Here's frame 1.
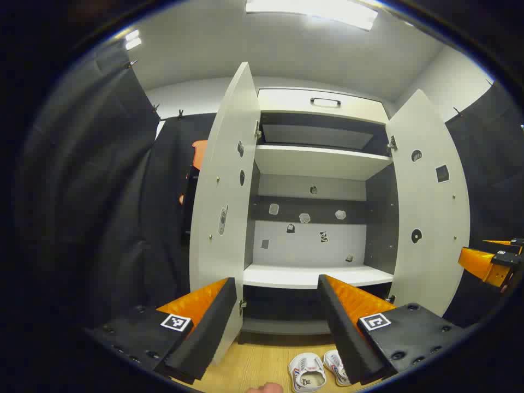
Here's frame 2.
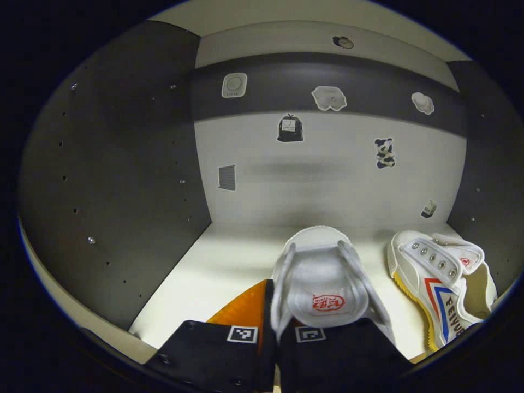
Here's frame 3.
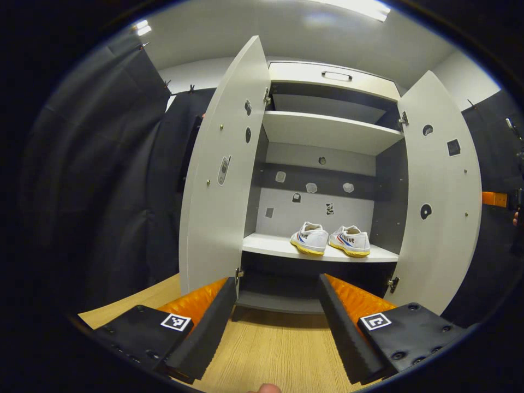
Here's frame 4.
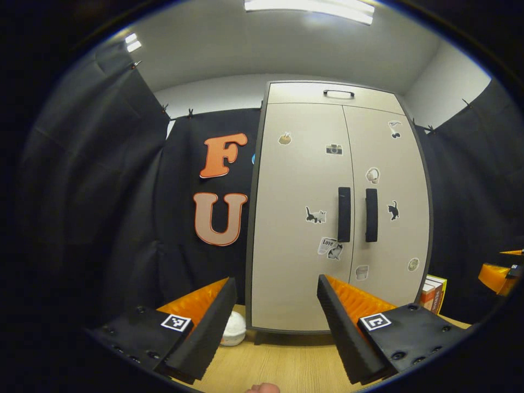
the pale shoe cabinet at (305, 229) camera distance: 395 millimeters
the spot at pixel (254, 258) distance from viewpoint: 404 millimeters
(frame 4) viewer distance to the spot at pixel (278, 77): 1606 millimeters
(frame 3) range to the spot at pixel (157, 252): 824 millimeters
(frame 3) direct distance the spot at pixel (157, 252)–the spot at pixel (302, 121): 1018 millimeters
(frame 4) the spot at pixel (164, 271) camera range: 770 millimeters
